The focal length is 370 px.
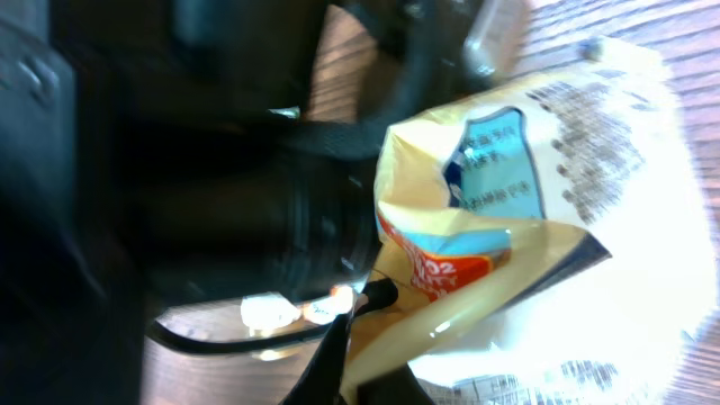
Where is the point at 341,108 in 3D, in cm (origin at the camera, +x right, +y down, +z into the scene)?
(-1.1, -6.6, 25.9)

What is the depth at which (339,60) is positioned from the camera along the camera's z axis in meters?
0.251

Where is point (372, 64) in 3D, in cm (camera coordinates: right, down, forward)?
(1.1, -9.0, 24.1)

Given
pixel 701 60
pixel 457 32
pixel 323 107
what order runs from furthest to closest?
pixel 323 107 > pixel 701 60 > pixel 457 32

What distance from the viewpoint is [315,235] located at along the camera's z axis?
0.332 feet

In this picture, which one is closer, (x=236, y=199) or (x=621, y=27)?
(x=236, y=199)

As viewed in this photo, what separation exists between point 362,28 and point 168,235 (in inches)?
7.94

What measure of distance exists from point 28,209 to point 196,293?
40 mm

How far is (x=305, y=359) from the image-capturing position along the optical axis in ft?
1.087

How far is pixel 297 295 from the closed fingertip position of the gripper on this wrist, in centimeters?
2.7

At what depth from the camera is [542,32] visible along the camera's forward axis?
0.641 ft

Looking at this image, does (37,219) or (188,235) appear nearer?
(37,219)

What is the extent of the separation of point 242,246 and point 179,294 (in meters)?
0.019

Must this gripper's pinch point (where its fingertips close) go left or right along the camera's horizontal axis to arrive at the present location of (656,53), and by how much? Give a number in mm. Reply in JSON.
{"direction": "right", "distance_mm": 147}

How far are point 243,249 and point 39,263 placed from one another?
40 mm

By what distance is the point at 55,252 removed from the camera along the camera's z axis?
6.8 cm

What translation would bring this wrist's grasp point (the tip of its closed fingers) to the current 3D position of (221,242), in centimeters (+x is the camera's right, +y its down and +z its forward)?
(-3.4, -2.4, -0.4)

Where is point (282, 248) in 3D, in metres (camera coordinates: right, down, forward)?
(-0.020, 0.013, 0.098)

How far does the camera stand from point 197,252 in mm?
89

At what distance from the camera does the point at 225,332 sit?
1.224ft

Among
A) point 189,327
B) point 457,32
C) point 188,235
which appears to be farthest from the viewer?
point 189,327

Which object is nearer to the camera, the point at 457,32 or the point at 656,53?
the point at 457,32

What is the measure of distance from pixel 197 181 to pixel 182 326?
381mm

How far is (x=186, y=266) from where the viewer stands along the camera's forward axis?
8.8 cm

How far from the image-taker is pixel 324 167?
0.108 metres

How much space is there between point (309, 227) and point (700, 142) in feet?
0.654

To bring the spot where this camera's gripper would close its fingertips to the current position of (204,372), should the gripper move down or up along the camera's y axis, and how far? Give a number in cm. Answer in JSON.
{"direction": "down", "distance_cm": 15.9}
